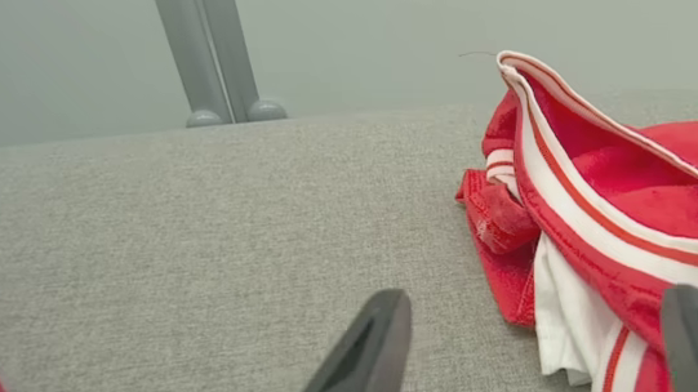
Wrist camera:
[request] How distant is pixel (354, 155) from pixel (583, 285)? Use millimeters.
[reply] 187 mm
[request] Which is further into the scene, pixel (556, 174) or pixel (679, 325)?
[reply] pixel (556, 174)
[request] Can you measure pixel (556, 174) to pixel (190, 237)? Use millimeters.
[reply] 163 mm
[request] Depth order question: does pixel (583, 285) come after pixel (190, 237) going away from the camera? (yes/no)
[reply] no
[request] Q: distance between pixel (307, 350) and pixel (603, 359)? Use millimeters.
[reply] 105 mm
[request] What's the camera's distance to pixel (354, 155)? Use millimeters.
[reply] 358 mm
